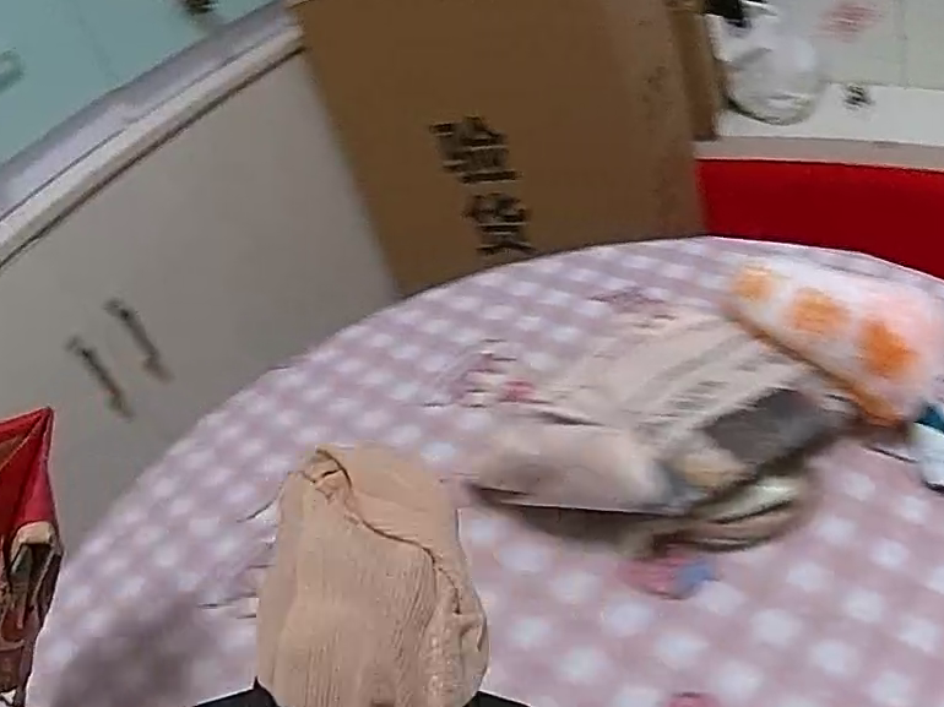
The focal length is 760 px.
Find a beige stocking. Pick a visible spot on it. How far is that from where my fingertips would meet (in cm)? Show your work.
Where the fingertips would meet: pixel (366, 660), depth ≈ 12.9 cm
Beige stocking: pixel (374, 604), depth ≈ 10.8 cm
Forward = object depth − fingertip depth = 10.8 − 12.9 = -2.1 cm
Right of the fingertips ≈ 0.1 cm
Down from the fingertips ≈ -1.5 cm
Straight-line distance = √(forward² + right² + down²) = √((-2.1)² + 0.1² + (-1.5)²) = 2.6 cm
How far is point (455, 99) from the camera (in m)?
0.930
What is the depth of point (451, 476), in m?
0.332
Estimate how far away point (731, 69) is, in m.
1.088
